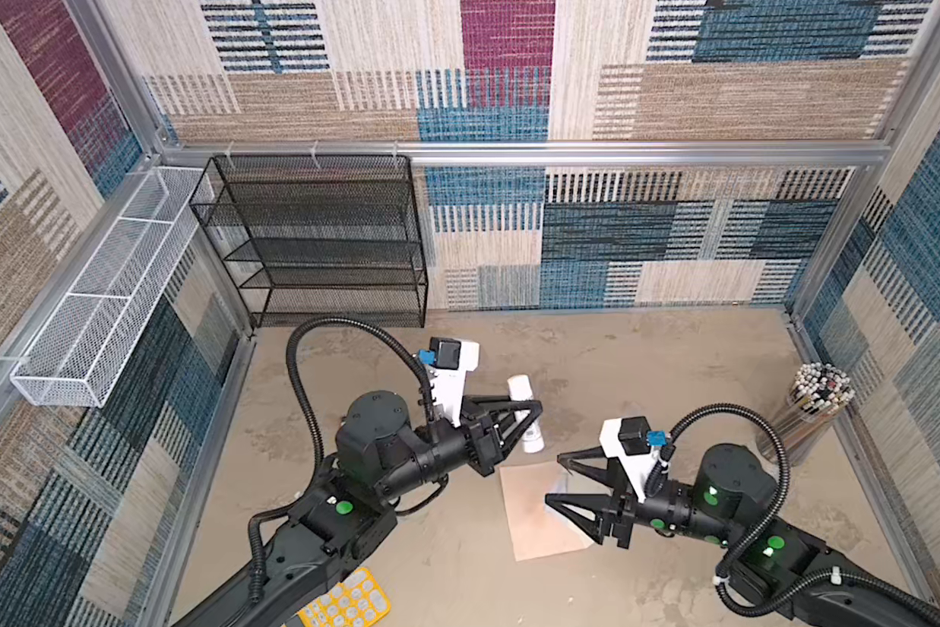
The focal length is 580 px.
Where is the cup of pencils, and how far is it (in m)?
(819, 392), 0.863 m
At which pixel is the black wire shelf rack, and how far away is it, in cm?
(308, 236), 111.7 cm
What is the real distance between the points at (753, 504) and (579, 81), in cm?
67.4
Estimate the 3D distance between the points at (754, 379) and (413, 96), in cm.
80.2
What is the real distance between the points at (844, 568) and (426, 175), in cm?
84.3
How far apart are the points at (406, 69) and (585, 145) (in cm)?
31.1
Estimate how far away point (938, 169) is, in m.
0.860
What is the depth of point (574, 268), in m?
1.188
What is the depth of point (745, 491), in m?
0.544
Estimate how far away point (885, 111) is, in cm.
92.9
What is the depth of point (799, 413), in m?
0.892
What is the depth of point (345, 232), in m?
1.113
